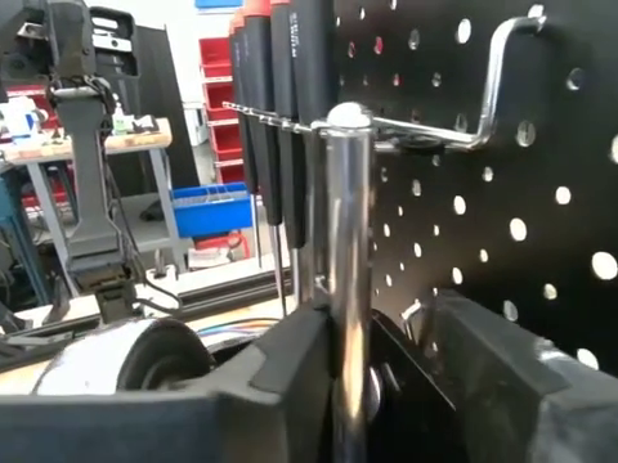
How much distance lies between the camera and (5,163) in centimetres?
217.2

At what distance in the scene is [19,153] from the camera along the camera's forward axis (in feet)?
6.974

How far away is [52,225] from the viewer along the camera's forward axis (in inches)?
90.71

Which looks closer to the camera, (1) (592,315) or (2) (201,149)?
(1) (592,315)

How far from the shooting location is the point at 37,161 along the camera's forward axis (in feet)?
7.115

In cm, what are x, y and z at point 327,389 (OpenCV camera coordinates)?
(0.5, 3.7, 9.6)

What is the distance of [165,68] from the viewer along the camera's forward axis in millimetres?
3431

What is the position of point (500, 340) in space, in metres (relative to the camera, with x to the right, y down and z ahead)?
(0.035, 0.020, 0.073)

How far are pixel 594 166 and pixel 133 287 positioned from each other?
2.207ft

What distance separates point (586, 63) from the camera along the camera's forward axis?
0.079 m

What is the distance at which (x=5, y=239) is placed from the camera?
227.1 centimetres

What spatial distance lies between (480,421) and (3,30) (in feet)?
1.114

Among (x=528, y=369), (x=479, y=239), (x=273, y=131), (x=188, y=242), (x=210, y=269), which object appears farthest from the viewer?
(x=188, y=242)

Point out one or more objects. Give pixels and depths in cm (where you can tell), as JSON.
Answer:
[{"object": "wire hook", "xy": [487, 118]}, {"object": "shiny steel shaft", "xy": [345, 257], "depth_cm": 8.9}]

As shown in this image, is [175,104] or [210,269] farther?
[175,104]

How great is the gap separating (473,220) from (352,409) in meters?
0.064

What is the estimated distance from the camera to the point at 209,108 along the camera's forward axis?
3380 mm

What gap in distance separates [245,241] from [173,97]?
4.701ft
